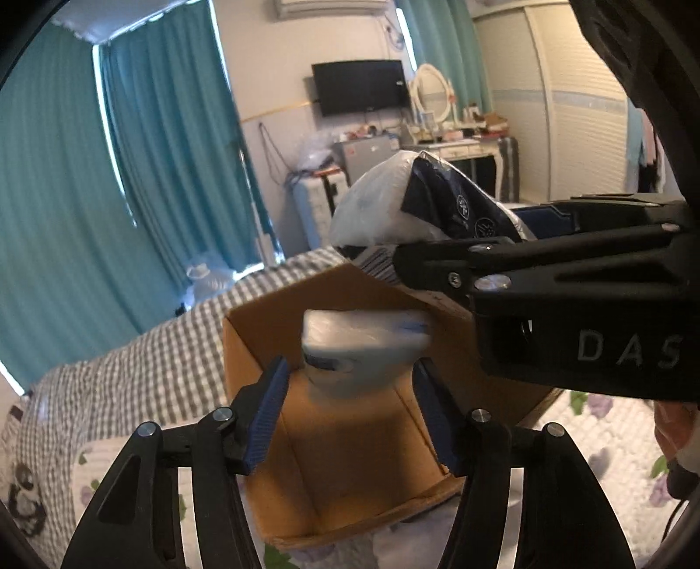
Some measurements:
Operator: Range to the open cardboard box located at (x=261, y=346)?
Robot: 9.6 inches.
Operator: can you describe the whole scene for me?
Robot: this is a bedroom with teal curtains, a checkered bedspread and a brown cardboard box in front of the gripper. a blurry white item is between the black gripper's fingers, and another black gripper arm reaches in from the right near a white and dark blue package. a tv, an oval mirror and a cluttered dresser are in the background.
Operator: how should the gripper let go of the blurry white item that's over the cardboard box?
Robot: lower it gently, then release
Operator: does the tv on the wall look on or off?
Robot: it looks off, since the screen is dark.
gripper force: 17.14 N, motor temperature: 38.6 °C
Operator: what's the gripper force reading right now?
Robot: 17.14 N
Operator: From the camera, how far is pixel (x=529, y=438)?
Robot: 2.4 inches.
